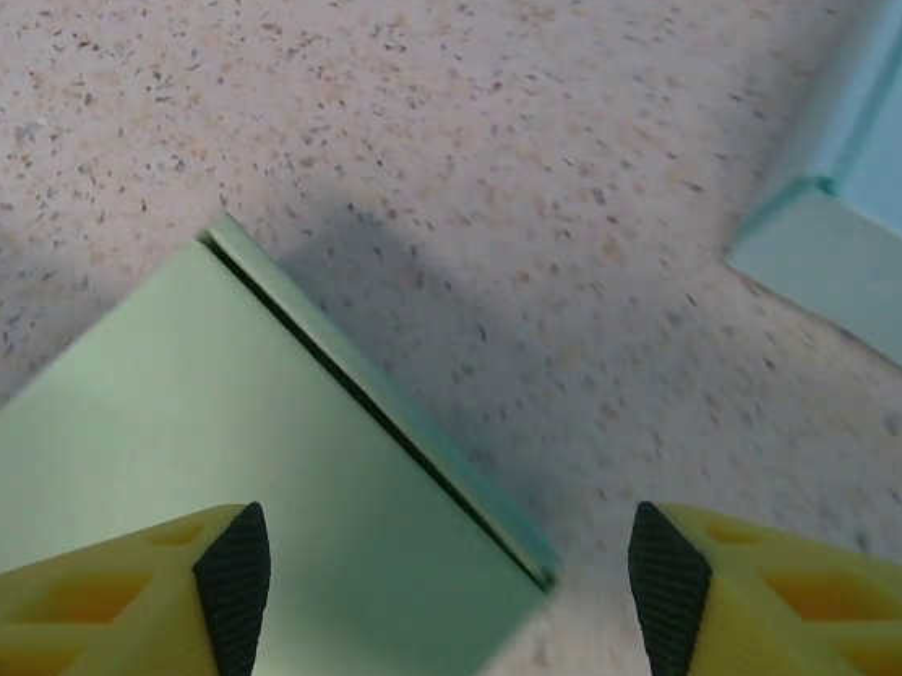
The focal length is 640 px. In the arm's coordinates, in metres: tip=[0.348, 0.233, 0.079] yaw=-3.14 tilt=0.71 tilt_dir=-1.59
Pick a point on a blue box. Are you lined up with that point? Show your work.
Blue box: pixel (876, 214)
Going straight down, the gripper lands at: (443, 505)
Error right in the picture ≈ 0.092 m
Error up in the picture ≈ 0.061 m
Picture right, in the arm's axes = (cos(yaw), sin(yaw)) = (cos(-3.14), sin(-3.14)) = (-1.000, -0.002)
Picture up, in the arm's axes = (-sin(yaw), cos(yaw)) = (0.002, -1.000)
Move = error right × picture right + error up × picture up = 0.092 × (-1.000, -0.002) + 0.061 × (0.002, -1.000) = (-0.092, -0.061) m
New position = tip + move = (0.348, 0.233) + (-0.092, -0.061) = (0.256, 0.172) m
Distance to move = √((-0.092)² + (-0.061)²) = 0.110 m
Lined up (within 0.02 m)? 0.110 ≥ 0.02, so no
